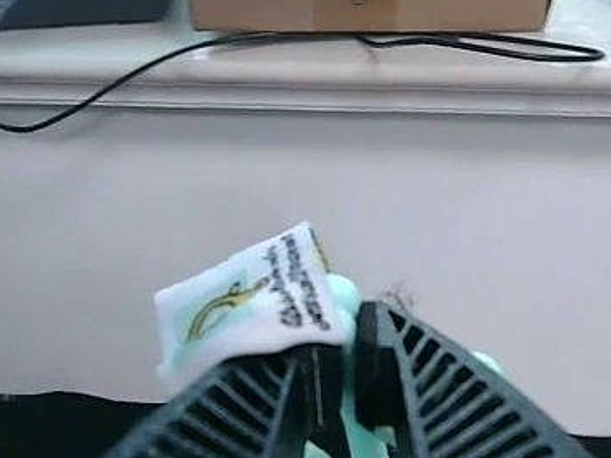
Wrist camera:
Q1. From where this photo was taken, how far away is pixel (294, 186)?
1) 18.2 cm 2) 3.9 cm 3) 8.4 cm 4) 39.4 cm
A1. 4) 39.4 cm

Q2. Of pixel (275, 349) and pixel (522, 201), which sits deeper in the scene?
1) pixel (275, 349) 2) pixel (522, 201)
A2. 2) pixel (522, 201)

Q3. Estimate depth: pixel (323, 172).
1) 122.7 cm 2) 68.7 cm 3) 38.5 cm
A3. 3) 38.5 cm

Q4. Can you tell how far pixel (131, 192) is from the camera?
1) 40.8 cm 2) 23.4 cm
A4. 1) 40.8 cm

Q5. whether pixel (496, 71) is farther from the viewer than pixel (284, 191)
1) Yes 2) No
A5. 2) No

